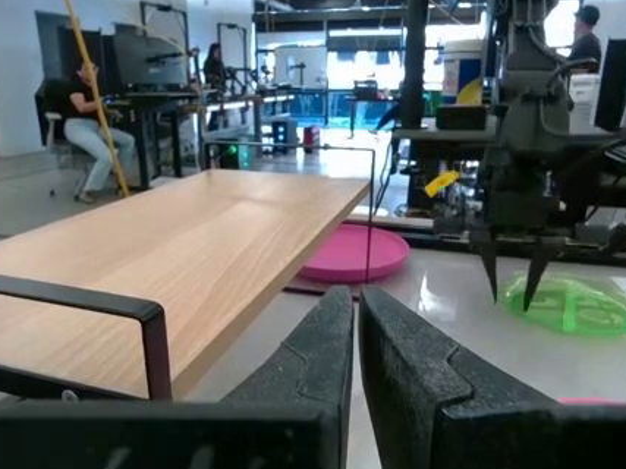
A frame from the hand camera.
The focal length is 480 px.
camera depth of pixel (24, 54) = 5.5 m.
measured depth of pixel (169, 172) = 4.6 m.
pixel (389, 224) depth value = 0.8 m.
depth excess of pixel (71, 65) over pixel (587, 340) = 4.4 m.
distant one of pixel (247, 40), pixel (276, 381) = Pixel (247, 40).
